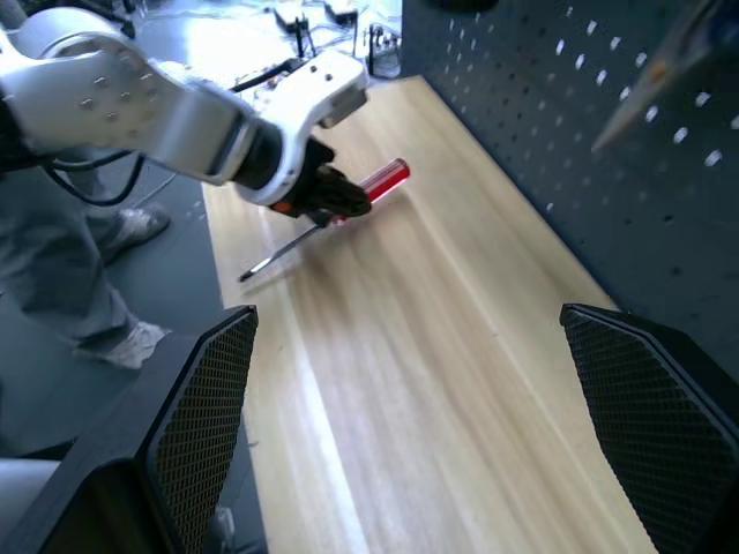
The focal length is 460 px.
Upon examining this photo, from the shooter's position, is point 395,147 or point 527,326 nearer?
point 527,326

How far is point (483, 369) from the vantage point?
0.332 metres

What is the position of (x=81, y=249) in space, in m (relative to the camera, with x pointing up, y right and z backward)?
(0.051, -0.534, -0.856)

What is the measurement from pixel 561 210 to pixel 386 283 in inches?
6.67

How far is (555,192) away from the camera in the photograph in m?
0.404

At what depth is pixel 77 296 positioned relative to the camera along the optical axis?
89.1 cm

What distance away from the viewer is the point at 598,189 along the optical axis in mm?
354

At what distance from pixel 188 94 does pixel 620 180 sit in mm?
300

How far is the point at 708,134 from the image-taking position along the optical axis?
0.253 meters

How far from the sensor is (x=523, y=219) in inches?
16.81

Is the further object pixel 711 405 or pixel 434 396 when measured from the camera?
pixel 434 396

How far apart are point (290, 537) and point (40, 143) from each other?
260mm

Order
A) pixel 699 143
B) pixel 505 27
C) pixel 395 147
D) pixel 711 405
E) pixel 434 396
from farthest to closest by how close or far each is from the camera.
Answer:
pixel 395 147 > pixel 505 27 > pixel 434 396 > pixel 699 143 > pixel 711 405

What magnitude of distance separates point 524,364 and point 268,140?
24.4cm

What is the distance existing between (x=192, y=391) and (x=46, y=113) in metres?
0.236

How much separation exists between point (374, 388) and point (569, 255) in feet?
0.690

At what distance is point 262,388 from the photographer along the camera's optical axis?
12.61 inches

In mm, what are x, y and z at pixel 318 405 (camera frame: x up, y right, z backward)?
(-89, -31, -314)

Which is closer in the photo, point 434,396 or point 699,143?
point 699,143

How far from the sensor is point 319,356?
0.339 metres

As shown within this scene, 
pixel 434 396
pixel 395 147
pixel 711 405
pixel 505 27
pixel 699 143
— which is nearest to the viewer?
pixel 711 405

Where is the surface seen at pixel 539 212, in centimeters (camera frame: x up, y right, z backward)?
(6.1, 16.8, -43.1)

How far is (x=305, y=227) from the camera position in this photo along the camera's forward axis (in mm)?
423
